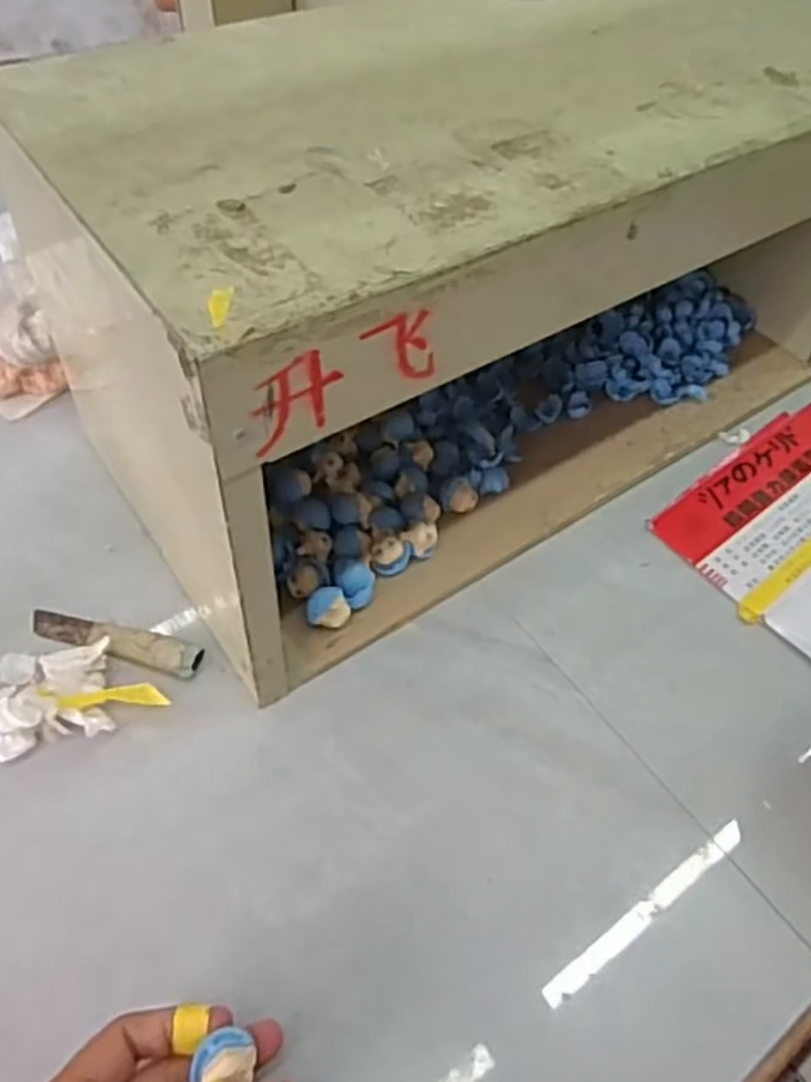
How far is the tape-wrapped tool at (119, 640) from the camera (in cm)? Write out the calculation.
Edge pixels: (33, 615), (200, 665)
Real size parallel to the image plane ≈ 11.3 cm
Size in pixels = sqrt((200 - 33)^2 + (665 - 615)^2) = 174 px
Focal length ≈ 840 px
Depth = focal length * real size / size in pixels = 840 * 11.3 / 174 = 54.6 cm
